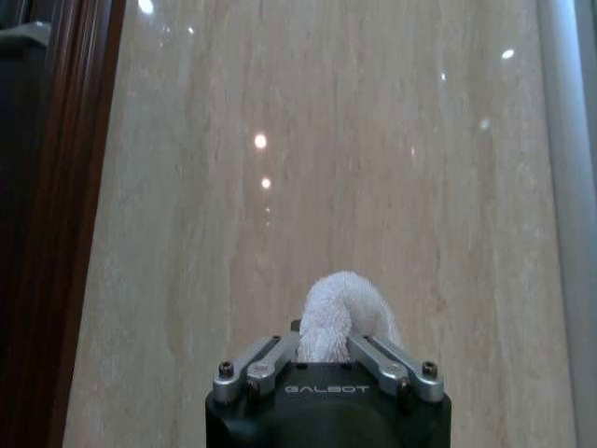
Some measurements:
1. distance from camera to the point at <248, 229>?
Approximately 31.3 cm.
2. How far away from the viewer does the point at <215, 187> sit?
I'd estimate 31.7 cm.
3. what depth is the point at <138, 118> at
31.9 cm from the camera.
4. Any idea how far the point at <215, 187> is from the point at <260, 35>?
Close to 14.2 cm.
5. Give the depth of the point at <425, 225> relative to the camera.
32.1 cm or so.
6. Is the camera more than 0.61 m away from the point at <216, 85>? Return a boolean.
false
